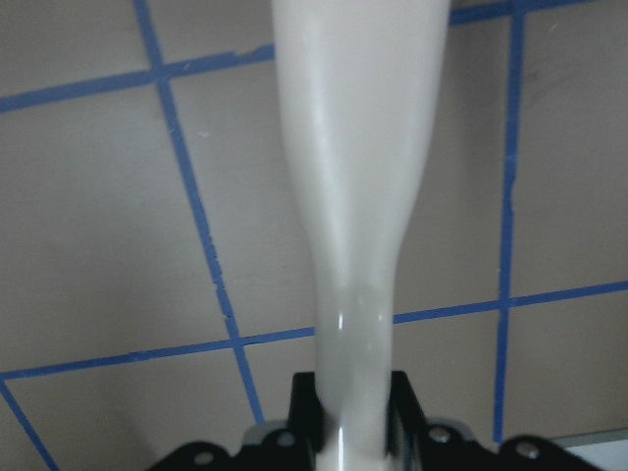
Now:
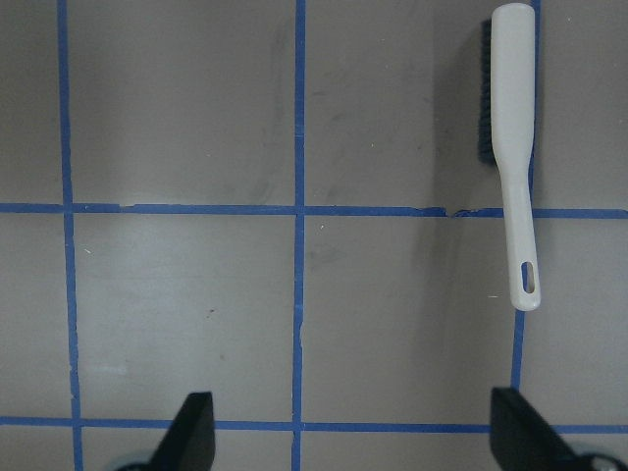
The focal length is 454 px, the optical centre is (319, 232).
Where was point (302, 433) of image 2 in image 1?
[511, 309]
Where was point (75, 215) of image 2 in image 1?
[172, 82]
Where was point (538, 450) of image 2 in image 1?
on the gripper
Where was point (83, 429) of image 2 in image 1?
[246, 348]
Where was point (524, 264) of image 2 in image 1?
out of view
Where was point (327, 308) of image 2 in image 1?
[551, 154]
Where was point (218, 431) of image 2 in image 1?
[409, 323]
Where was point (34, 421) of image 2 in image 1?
[187, 349]
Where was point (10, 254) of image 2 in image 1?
[95, 157]
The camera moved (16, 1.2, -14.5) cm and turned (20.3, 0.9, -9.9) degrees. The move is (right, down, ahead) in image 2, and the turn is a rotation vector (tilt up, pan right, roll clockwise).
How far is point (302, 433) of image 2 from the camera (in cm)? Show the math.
Match in image 1: (511, 309)
Lens distortion: small
Without the rotation = (511, 309) rotated by (-20.3, -0.9, 9.9) degrees = (497, 530)
Shift in x = 497 − 302 = 195 px
Pixels from centre = 497 − 319 = 178 px
Depth = (focal length × move right − pixels from centre × move ahead) / shift = (454 × 16 − 178 × (-14.5)) / 195 = (7264 − (-2581)) / 195 = 9845 / 195 = 50.5 cm
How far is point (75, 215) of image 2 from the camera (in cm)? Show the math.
Match in image 1: (172, 82)
Lens distortion: small
Without the rotation = (172, 82) rotated by (-20.3, -0.9, 9.9) degrees = (186, 225)
Shift in x = 186 − 75 = 111 px
Pixels from centre = 186 − 319 = -133 px
Depth = (focal length × move right − pixels from centre × move ahead) / shift = (454 × 16 − (-133) × (-14.5)) / 111 = (7264 − 1928.5) / 111 = 5335.5 / 111 = 48.1 cm
